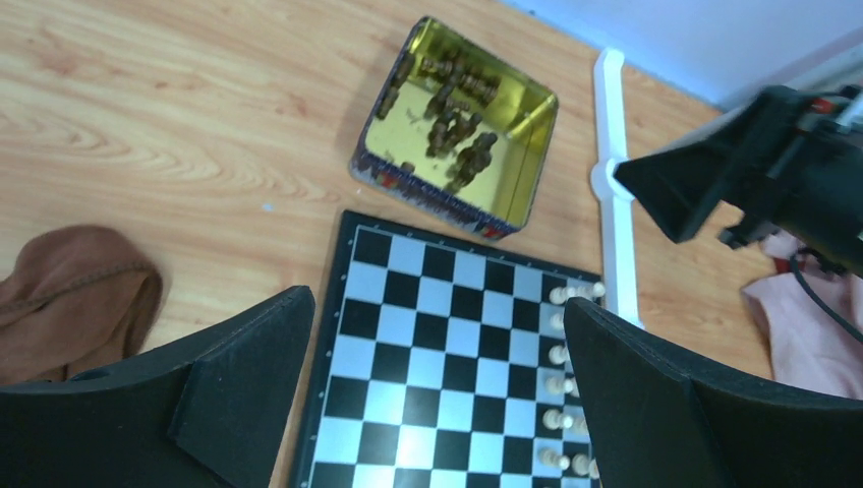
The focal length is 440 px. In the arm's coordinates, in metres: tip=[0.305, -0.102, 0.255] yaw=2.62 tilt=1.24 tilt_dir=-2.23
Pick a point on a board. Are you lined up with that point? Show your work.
Board: pixel (429, 401)
Going straight down, the gripper lands at: (330, 358)
Error right in the image ≈ 0.086 m
Error up in the image ≈ -0.030 m
Image right, in the arm's axes = (cos(yaw), sin(yaw)) = (cos(2.62), sin(2.62)) = (-0.867, 0.498)
Image up, in the arm's axes = (-sin(yaw), cos(yaw)) = (-0.498, -0.867)
Move = error right * image right + error up * image up = 0.086 * (-0.867, 0.498) + (-0.030) * (-0.498, -0.867) = (-0.060, 0.069) m
Goal = tip + move = (0.305, -0.102) + (-0.060, 0.069) = (0.245, -0.033) m
Length of the move = sqrt((-0.060)^2 + 0.069^2) = 0.091 m
Lined up (within 0.02 m)? 0.091 >= 0.02, so no
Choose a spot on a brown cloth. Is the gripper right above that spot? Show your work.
Brown cloth: pixel (81, 285)
Going straight down, the gripper lands at: (330, 358)
Error right in the image ≈ -0.165 m
Error up in the image ≈ 0.033 m
Image right, in the arm's axes = (cos(yaw), sin(yaw)) = (cos(2.62), sin(2.62)) = (-0.867, 0.498)
Image up, in the arm's axes = (-sin(yaw), cos(yaw)) = (-0.498, -0.867)
Move = error right * image right + error up * image up = -0.165 * (-0.867, 0.498) + 0.033 * (-0.498, -0.867) = (0.127, -0.111) m
Goal = tip + move = (0.305, -0.102) + (0.127, -0.111) = (0.432, -0.213) m
Length of the move = sqrt(0.127^2 + (-0.111)^2) = 0.169 m
Lined up (within 0.02 m)? 0.169 >= 0.02, so no
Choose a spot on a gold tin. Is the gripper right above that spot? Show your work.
Gold tin: pixel (471, 185)
Going straight down, the gripper lands at: (330, 358)
Error right in the image ≈ 0.128 m
Error up in the image ≈ 0.184 m
Image right, in the arm's axes = (cos(yaw), sin(yaw)) = (cos(2.62), sin(2.62)) = (-0.867, 0.498)
Image up, in the arm's axes = (-sin(yaw), cos(yaw)) = (-0.498, -0.867)
Move = error right * image right + error up * image up = 0.128 * (-0.867, 0.498) + 0.184 * (-0.498, -0.867) = (-0.203, -0.096) m
Goal = tip + move = (0.305, -0.102) + (-0.203, -0.096) = (0.102, -0.198) m
Length of the move = sqrt((-0.203)^2 + (-0.096)^2) = 0.225 m
Lined up (within 0.02 m)? 0.225 >= 0.02, so no
